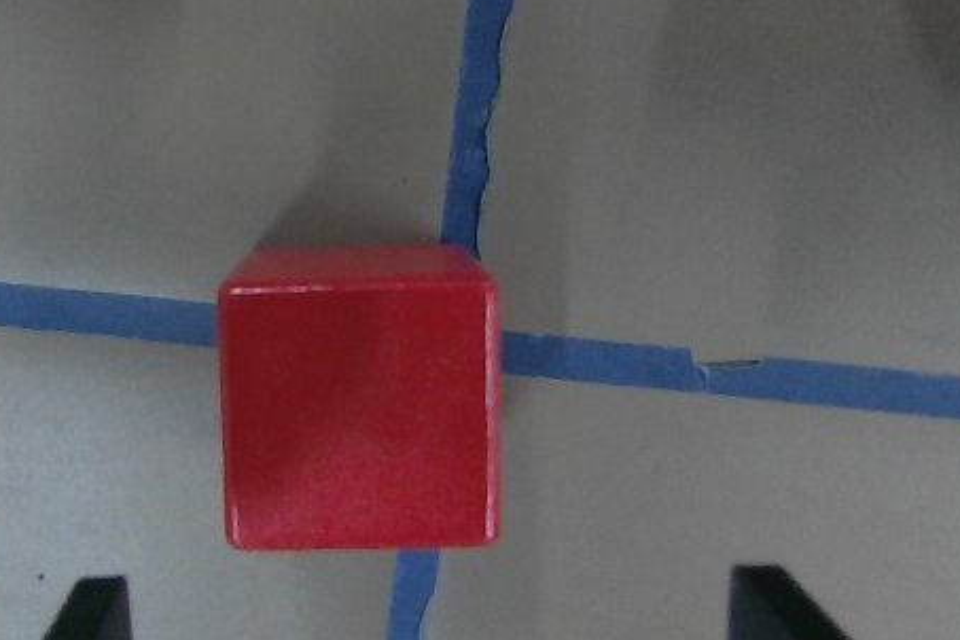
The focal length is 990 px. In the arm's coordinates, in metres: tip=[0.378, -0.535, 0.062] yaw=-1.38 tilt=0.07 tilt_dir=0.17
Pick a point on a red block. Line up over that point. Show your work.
Red block: pixel (361, 397)
Spot straight below the gripper: (416, 557)
Gap right in the image ≈ -0.010 m
Gap up in the image ≈ 0.029 m
Image right, in the arm's axes = (cos(yaw), sin(yaw)) = (cos(-1.38), sin(-1.38)) = (0.190, -0.982)
Image up, in the arm's axes = (-sin(yaw), cos(yaw)) = (0.982, 0.190)
Move = gap right × image right + gap up × image up = -0.010 × (0.190, -0.982) + 0.029 × (0.982, 0.190) = (0.027, 0.015) m
Goal = tip + move = (0.378, -0.535) + (0.027, 0.015) = (0.405, -0.520) m
Length of the move = √(0.027² + 0.015²) = 0.031 m
Already lined up (within 0.02 m)? 0.031 ≥ 0.02, so no
